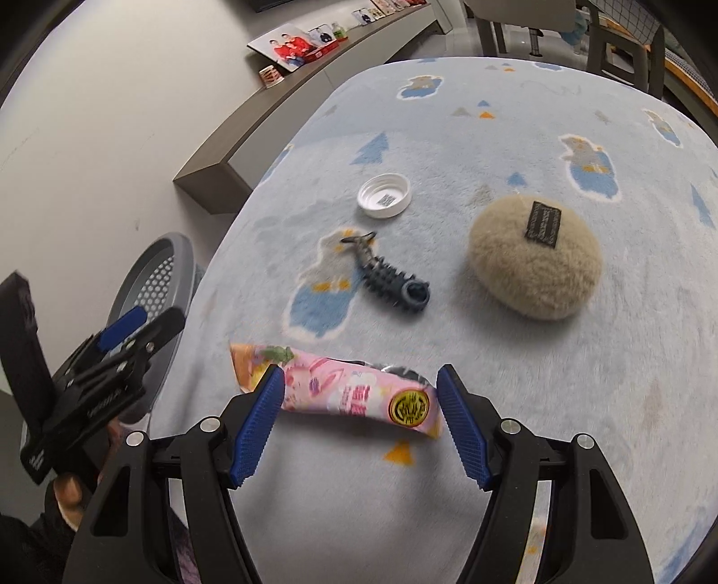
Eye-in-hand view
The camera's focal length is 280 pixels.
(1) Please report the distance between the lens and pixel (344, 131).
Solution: Roughly 26.9 centimeters
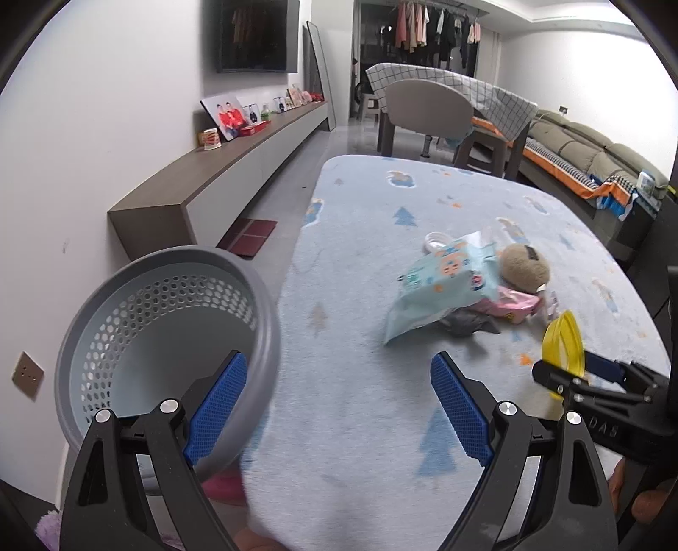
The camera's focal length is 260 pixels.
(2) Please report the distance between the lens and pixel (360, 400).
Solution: Roughly 17.4 centimeters
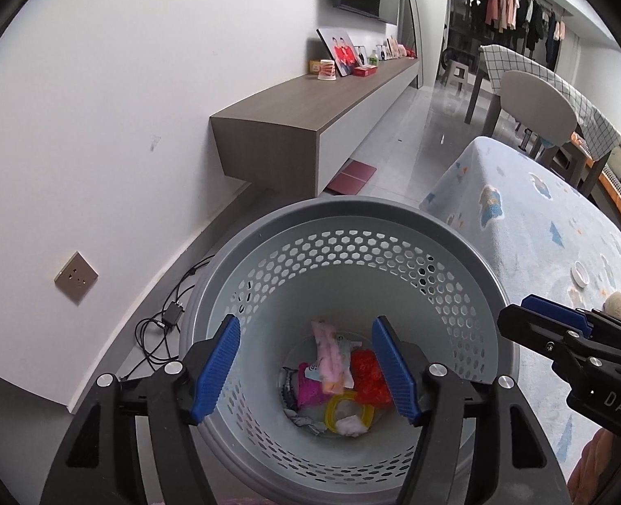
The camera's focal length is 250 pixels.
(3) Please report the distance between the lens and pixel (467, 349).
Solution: Roughly 19.6 centimeters
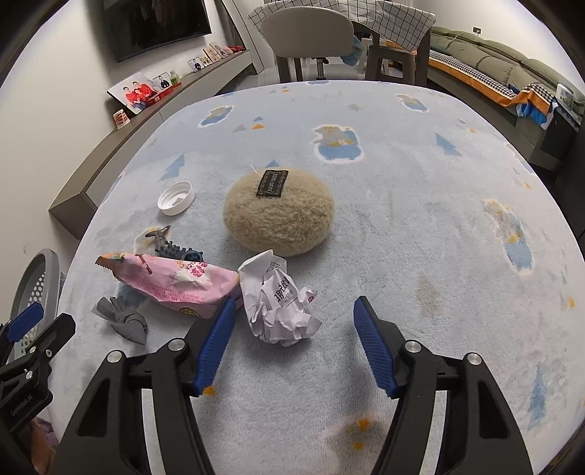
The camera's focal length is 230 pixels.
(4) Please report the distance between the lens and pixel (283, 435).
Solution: Roughly 9.2 centimeters
